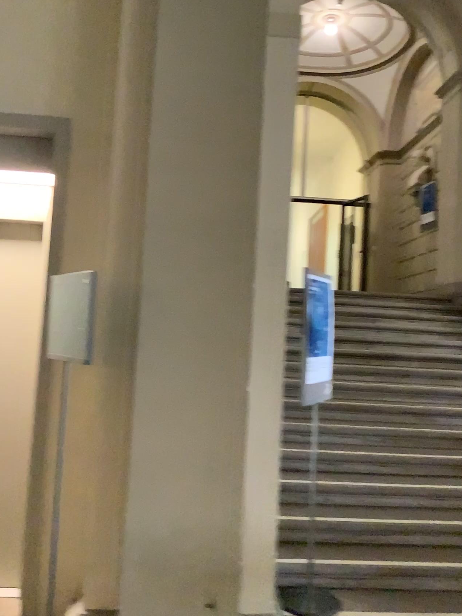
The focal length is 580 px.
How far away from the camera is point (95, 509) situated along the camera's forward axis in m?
2.84

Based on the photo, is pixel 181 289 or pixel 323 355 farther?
pixel 323 355

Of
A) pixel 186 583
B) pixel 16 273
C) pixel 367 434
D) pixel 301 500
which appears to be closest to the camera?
pixel 186 583

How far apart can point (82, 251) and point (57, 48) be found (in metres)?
1.14

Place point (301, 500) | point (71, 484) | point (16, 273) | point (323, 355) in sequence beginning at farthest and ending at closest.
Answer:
point (301, 500) > point (16, 273) > point (323, 355) > point (71, 484)

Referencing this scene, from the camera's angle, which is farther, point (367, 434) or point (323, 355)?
point (367, 434)

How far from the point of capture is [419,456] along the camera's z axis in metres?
4.57

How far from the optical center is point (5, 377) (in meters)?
3.57

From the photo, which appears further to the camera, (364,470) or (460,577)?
(364,470)

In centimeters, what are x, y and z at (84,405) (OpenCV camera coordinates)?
(-75, 50, 304)

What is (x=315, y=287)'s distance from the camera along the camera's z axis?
325cm

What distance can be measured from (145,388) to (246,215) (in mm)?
932

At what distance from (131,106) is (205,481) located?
185 centimetres

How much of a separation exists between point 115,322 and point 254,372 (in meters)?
0.72

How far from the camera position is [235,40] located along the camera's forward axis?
278cm

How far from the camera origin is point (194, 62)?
2.77 meters

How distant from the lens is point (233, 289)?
2728 mm

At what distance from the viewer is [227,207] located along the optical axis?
2745mm

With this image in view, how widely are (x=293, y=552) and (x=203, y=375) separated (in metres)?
1.47

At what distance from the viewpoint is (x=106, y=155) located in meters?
3.09

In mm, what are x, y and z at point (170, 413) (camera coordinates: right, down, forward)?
(-279, 481, 2693)

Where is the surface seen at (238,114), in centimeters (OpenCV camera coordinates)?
(4, -93, 276)

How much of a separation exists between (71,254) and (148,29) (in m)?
1.22
